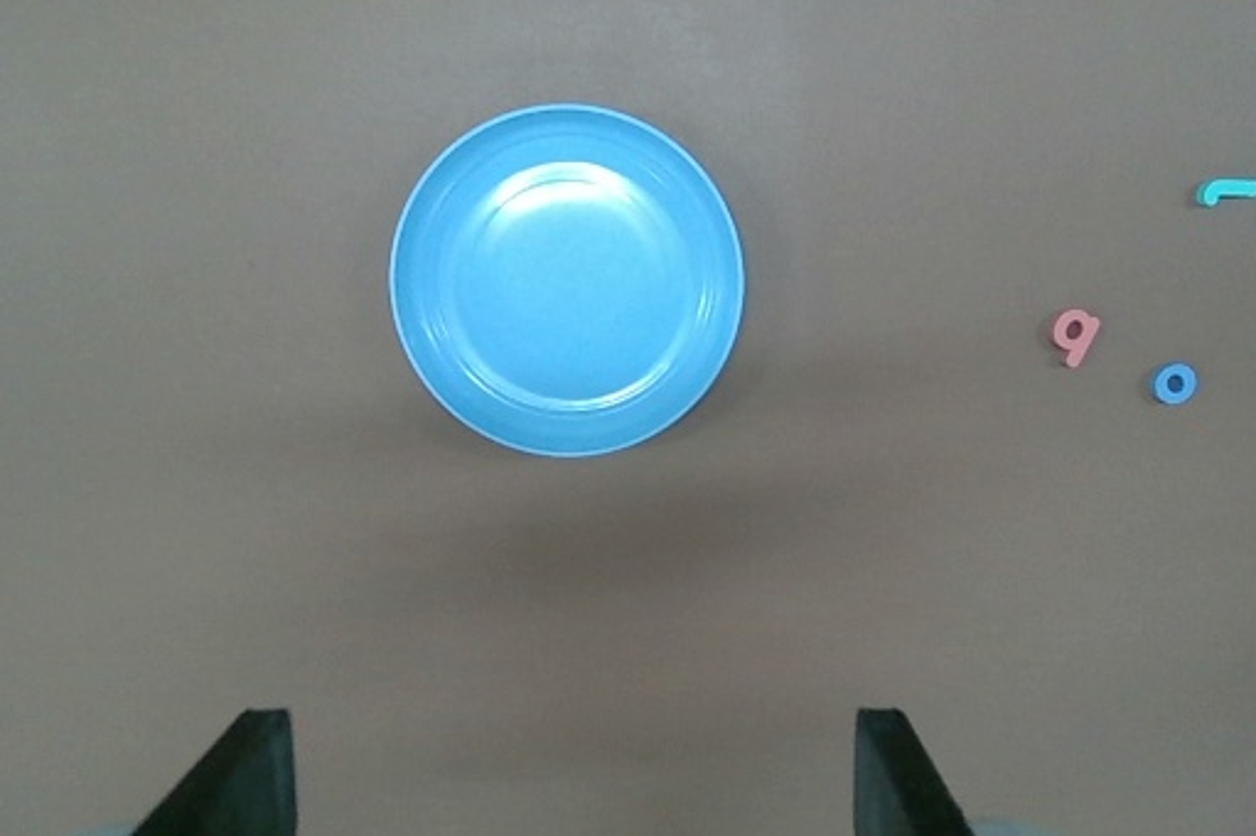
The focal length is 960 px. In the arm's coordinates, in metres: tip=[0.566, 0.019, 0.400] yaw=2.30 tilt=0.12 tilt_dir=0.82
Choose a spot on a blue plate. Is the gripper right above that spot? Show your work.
Blue plate: pixel (566, 266)
Where the gripper would land: (611, 337)
Gap right in the picture ≈ -0.025 m
Gap up in the picture ≈ 0.041 m
Picture right, in the arm's axes = (cos(yaw), sin(yaw)) = (cos(2.30), sin(2.30)) = (-0.666, 0.746)
Picture up, in the arm's axes = (-sin(yaw), cos(yaw)) = (-0.746, -0.666)
Move = gap right × picture right + gap up × picture up = -0.025 × (-0.666, 0.746) + 0.041 × (-0.746, -0.666) = (-0.014, -0.046) m
Goal = tip + move = (0.566, 0.019) + (-0.014, -0.046) = (0.552, -0.027) m
Length of the move = √((-0.014)² + (-0.046)²) = 0.048 m
Lined up (within 0.02 m)? 0.048 ≥ 0.02, so no
